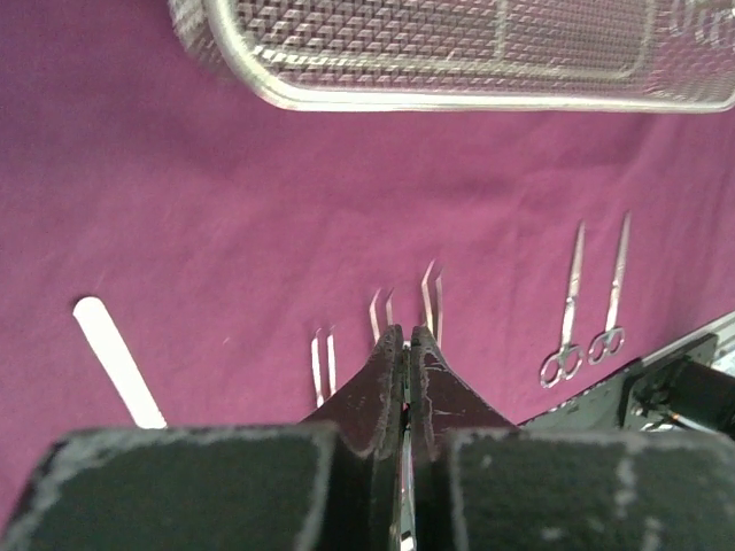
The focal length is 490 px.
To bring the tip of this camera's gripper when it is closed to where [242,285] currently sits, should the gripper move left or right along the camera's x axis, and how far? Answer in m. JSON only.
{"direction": "left", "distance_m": 0.068}

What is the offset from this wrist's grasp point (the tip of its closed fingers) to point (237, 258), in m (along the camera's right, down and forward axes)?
(-0.070, -0.026, 0.076)

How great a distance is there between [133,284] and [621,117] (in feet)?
1.11

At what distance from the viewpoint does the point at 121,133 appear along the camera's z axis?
0.19 m

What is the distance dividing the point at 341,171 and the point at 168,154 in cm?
7.7

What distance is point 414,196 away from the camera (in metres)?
0.27

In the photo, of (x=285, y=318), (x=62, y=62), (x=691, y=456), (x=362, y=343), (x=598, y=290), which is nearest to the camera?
(x=691, y=456)

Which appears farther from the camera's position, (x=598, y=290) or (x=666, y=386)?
(x=666, y=386)

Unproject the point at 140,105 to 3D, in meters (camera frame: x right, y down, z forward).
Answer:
(-0.083, -0.063, 0.189)

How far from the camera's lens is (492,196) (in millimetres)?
299

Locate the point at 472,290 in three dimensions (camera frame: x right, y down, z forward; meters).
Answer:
(0.068, 0.010, 0.312)

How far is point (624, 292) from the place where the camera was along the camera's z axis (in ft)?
1.38

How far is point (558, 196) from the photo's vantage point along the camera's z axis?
0.33 meters

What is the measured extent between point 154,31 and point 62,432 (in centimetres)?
15.8

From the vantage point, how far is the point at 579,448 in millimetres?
31

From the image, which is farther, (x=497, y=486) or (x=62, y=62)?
(x=62, y=62)

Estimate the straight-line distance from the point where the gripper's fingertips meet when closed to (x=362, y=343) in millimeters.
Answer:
129

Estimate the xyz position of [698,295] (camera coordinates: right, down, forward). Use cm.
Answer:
(36.9, 2.2, 51.4)

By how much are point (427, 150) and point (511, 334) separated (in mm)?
155

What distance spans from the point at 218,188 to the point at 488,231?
0.547 ft

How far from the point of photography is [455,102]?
182 millimetres

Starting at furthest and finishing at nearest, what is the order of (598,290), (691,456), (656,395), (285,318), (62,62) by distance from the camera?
(656,395)
(598,290)
(285,318)
(62,62)
(691,456)

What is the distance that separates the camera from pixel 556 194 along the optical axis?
33.2 centimetres

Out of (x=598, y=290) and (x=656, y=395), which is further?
(x=656, y=395)

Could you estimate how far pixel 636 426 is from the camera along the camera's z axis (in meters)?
0.49

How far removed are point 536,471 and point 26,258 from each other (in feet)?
0.66

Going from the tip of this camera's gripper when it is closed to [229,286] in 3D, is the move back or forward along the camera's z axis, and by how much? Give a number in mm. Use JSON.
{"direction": "forward", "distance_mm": 77}
